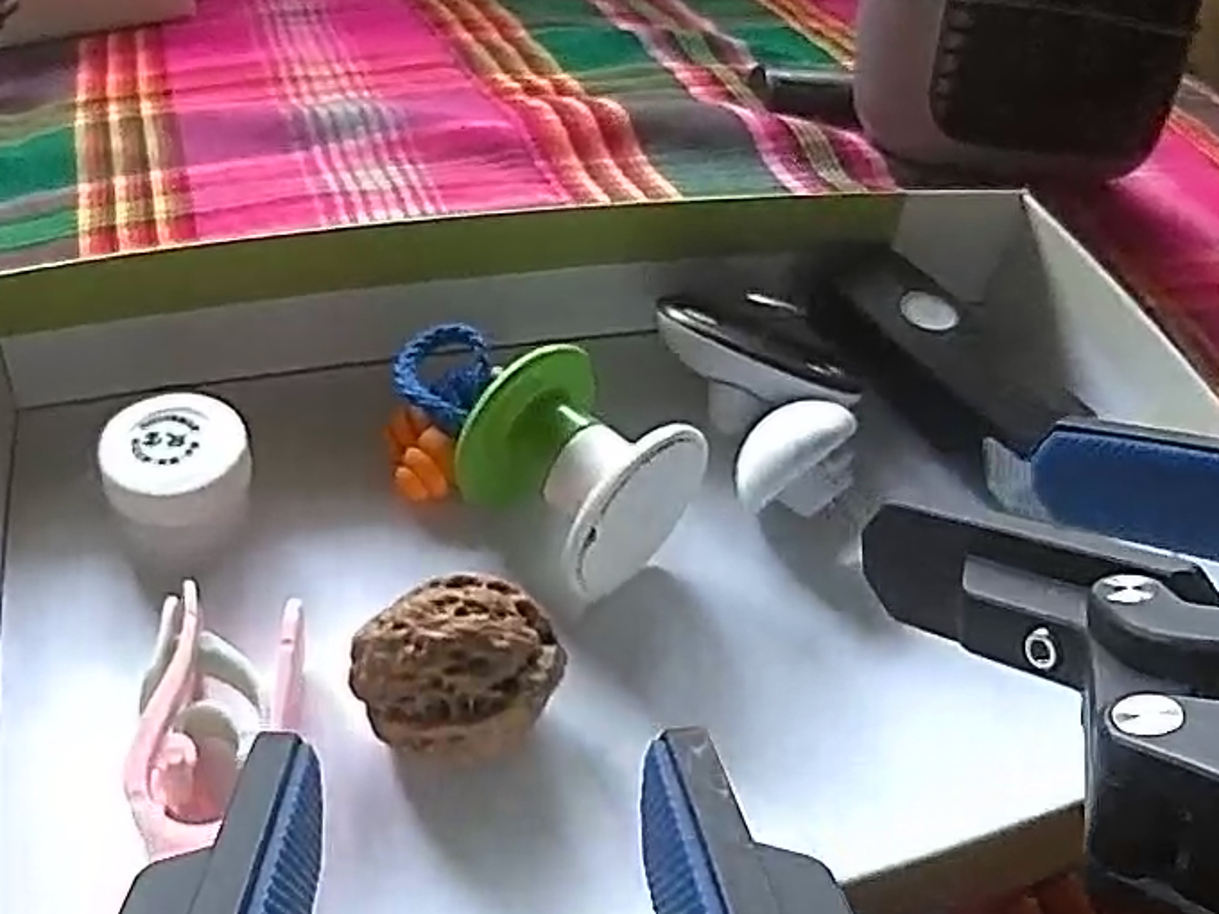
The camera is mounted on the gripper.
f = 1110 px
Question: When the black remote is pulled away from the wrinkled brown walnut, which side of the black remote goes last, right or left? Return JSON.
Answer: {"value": "left"}

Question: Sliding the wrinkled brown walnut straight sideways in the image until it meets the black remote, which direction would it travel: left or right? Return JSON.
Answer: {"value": "right"}

